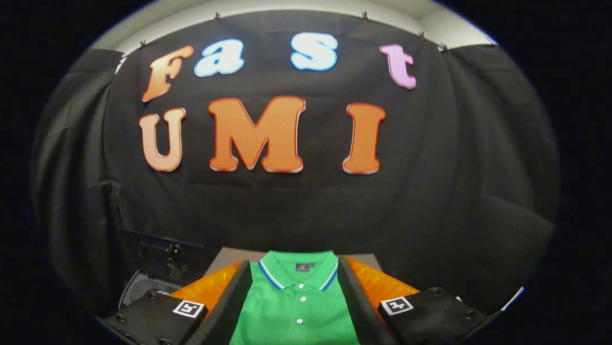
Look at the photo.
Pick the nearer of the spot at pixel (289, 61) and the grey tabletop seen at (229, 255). That's the grey tabletop seen at (229, 255).
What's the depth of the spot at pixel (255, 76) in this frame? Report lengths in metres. Somewhere near 0.644 m.
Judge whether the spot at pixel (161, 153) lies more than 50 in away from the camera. no
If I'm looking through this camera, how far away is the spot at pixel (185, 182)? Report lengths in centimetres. It's roughly 71.8 cm from the lens.
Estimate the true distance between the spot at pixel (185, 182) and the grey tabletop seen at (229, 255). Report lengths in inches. I get 20.7 in.
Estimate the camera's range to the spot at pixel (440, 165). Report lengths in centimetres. Maybe 77.8 cm.
